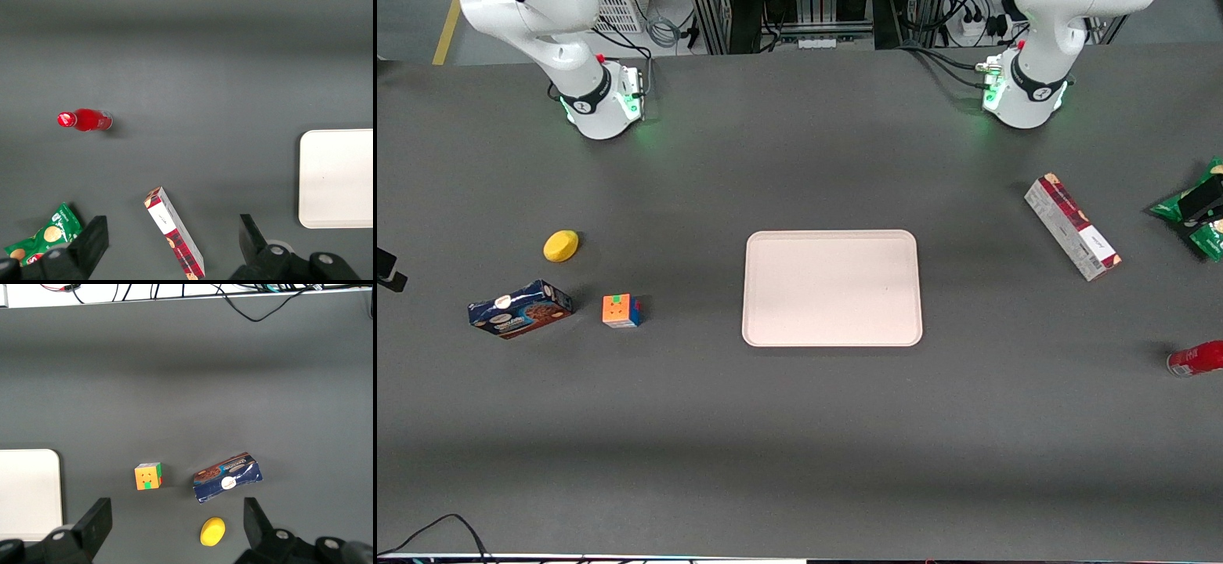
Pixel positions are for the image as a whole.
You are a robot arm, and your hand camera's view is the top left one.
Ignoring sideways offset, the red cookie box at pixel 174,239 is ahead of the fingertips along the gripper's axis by 34.2 cm.
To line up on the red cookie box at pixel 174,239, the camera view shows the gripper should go down.
